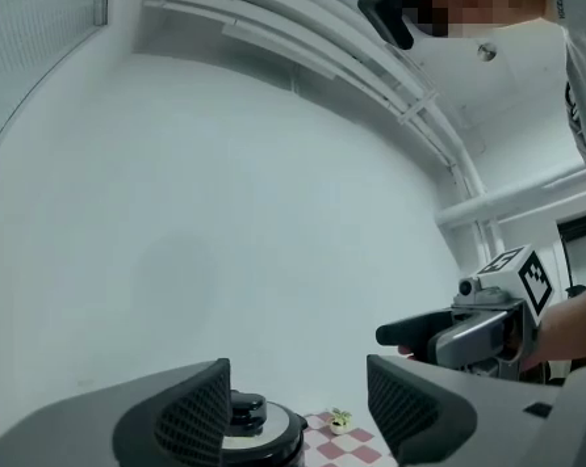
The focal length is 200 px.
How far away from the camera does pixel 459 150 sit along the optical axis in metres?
1.58

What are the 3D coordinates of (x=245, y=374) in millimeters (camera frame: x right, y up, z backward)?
(-175, -495, -582)

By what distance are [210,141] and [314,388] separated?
1.18 metres

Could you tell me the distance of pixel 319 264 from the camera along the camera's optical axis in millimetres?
894

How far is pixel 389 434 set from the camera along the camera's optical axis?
0.167ft

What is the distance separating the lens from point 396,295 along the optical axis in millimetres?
1083

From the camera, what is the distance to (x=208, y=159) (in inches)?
32.06

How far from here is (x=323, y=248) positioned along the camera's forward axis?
3.071 ft

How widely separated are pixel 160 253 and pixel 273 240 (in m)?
0.43

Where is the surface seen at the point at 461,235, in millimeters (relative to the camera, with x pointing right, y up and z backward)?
(1863, 37, -1800)

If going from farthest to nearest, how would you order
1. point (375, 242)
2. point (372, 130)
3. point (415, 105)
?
point (372, 130), point (415, 105), point (375, 242)

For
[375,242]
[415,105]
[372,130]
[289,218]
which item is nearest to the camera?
[289,218]

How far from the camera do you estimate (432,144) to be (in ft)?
5.49

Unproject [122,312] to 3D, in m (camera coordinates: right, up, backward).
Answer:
(-0.546, -0.233, -0.485)

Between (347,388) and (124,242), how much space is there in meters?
1.10

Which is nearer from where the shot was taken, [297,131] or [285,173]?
[285,173]

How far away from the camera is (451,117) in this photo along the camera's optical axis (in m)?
1.70

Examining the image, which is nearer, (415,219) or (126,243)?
(126,243)

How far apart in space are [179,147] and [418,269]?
5.352ft

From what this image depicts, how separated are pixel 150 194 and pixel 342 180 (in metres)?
0.99

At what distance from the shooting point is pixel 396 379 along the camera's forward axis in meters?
0.06

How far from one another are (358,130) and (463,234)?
1593 millimetres
